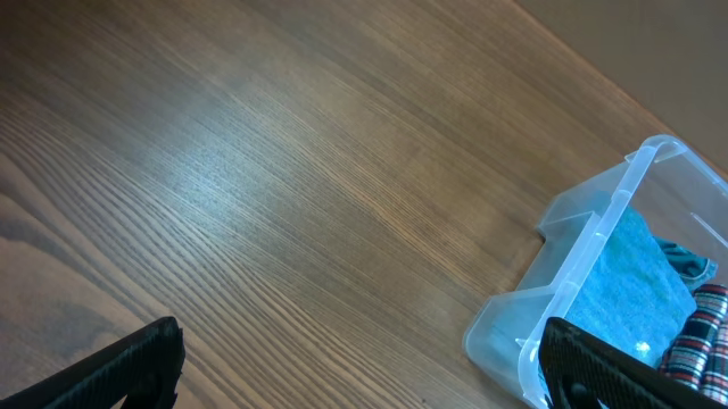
Fingertips: closer than 200 mm to the container at x=663, y=182? Yes or no? No.
